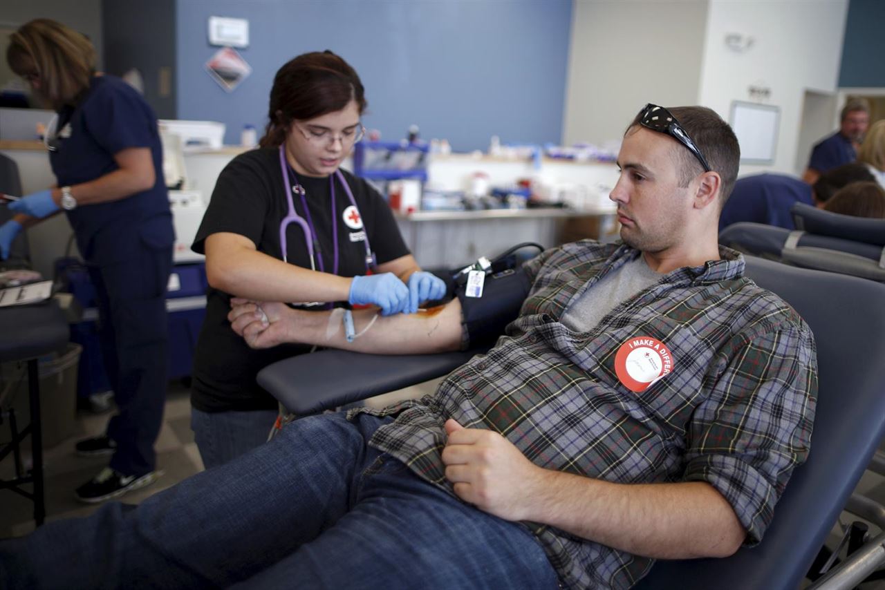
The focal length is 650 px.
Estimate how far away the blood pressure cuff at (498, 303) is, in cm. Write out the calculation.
Edges: (460, 307), (531, 286)
True span ≈ 16.4 cm
Span in the image = √((531 − 460)² + (307 − 286)²) = 74 px
Distance = focal length × true span ÷ span in the image = 650 × 16.4 ÷ 74 = 144.1 cm
